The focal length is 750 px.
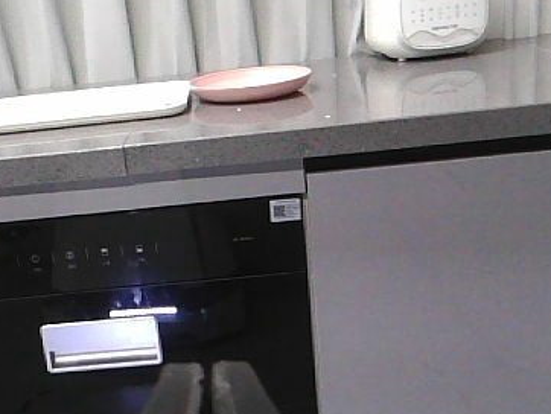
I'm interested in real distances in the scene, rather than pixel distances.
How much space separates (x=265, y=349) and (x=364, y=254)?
0.196m

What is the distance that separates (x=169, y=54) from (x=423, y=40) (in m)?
0.515

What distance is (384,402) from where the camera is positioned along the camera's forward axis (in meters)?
1.103

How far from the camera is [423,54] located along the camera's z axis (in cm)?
138.9

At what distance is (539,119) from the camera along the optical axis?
97.1 centimetres

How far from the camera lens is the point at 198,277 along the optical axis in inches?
40.53

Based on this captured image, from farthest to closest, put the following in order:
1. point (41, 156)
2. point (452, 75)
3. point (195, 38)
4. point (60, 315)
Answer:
point (195, 38) → point (452, 75) → point (60, 315) → point (41, 156)

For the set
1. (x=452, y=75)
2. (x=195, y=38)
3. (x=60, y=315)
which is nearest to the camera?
(x=60, y=315)

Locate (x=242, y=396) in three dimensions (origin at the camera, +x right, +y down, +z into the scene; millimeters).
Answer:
(-4, 26, 103)

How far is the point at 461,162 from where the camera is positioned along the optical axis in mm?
993

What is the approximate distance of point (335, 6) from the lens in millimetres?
1561

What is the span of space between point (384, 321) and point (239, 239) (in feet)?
0.766

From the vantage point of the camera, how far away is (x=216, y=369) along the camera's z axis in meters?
0.112

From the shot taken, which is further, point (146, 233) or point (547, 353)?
point (547, 353)

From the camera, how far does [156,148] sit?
3.130ft

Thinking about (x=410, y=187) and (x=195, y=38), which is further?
(x=195, y=38)

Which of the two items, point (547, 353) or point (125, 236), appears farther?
point (547, 353)

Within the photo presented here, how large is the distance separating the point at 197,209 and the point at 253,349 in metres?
0.224

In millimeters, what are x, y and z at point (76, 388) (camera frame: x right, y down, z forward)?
(-288, 265, 1071)

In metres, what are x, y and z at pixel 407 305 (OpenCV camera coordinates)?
(0.179, 0.135, 1.055)

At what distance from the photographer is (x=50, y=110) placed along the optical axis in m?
1.229

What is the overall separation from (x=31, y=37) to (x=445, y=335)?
1023 mm

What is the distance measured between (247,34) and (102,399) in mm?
812
